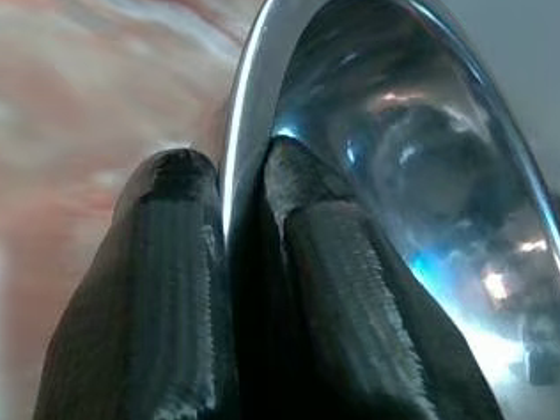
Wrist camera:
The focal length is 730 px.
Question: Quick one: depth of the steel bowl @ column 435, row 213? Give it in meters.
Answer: Its depth is about 0.208 m.

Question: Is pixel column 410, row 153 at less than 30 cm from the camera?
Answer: Yes.

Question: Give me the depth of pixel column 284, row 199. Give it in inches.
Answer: Looks like 3.2 in.

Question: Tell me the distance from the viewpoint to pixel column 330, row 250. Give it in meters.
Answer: 0.072 m from the camera.

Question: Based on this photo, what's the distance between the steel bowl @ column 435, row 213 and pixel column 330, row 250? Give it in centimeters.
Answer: Close to 14.2 cm.

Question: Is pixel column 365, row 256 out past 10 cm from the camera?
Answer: No.

